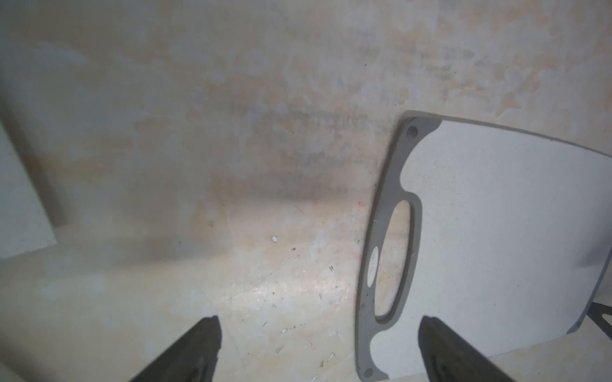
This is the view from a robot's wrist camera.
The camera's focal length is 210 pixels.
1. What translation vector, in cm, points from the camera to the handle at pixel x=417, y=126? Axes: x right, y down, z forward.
(7.1, -4.5, 14.3)
